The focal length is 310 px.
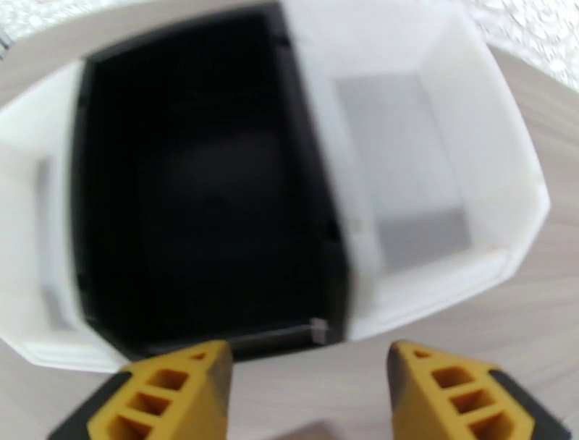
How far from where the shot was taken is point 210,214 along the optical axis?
18.6 cm

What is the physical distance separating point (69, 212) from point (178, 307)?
9.5 centimetres

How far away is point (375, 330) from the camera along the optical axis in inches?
6.99

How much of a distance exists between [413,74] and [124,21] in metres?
0.285

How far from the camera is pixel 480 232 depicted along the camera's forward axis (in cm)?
18.9

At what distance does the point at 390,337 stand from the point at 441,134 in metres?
0.153

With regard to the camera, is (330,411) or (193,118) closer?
(330,411)

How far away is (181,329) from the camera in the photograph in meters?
0.171

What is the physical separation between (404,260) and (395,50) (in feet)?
0.503

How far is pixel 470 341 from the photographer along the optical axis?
0.183 metres

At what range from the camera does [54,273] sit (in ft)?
0.559

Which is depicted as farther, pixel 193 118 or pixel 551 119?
pixel 551 119

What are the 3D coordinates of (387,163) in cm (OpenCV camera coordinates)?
(5.8, -3.2, 20.2)

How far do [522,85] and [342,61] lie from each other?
8.15 inches

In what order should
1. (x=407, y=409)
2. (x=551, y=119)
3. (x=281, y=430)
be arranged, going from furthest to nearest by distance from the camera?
1. (x=551, y=119)
2. (x=281, y=430)
3. (x=407, y=409)

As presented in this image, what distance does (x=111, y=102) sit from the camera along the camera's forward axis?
0.148 metres

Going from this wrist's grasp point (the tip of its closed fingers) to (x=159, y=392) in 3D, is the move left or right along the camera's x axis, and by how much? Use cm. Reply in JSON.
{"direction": "left", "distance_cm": 3.7}

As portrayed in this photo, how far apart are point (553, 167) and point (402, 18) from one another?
0.209m

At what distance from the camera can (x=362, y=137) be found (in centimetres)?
20.4

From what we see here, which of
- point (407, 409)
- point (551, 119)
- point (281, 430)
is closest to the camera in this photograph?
point (407, 409)

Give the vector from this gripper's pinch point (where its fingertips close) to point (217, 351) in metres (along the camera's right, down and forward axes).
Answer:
(-0.027, -0.007, -0.012)

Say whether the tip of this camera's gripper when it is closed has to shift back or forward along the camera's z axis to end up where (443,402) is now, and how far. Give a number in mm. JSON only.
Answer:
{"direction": "back", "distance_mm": 39}

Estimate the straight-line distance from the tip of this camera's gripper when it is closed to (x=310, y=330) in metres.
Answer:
0.045

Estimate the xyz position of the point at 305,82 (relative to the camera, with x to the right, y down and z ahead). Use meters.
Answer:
(0.001, -0.055, 0.123)

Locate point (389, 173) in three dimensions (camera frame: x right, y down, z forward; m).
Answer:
(0.059, -0.025, 0.201)

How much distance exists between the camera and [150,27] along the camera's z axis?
0.213 m
